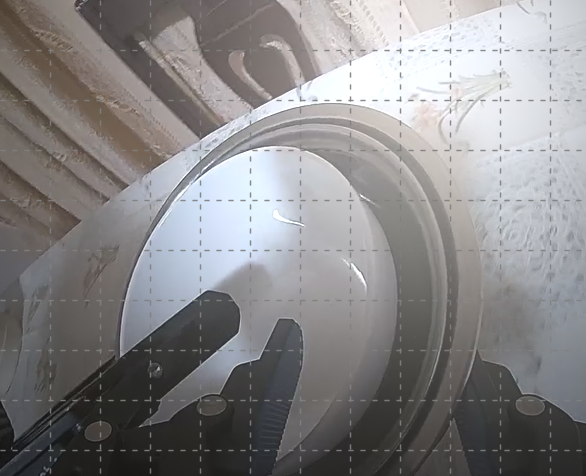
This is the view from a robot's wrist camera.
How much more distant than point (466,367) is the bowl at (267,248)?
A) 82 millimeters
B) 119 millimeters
A
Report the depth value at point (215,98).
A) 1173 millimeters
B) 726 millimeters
B
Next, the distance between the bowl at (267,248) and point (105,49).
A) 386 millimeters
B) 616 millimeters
B
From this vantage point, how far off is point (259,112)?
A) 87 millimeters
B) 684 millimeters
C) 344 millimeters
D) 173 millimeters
C
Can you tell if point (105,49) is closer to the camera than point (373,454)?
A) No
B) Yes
A
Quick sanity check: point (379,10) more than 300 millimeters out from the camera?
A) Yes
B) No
A
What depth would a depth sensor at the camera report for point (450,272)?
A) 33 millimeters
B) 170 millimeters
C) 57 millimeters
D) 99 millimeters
D
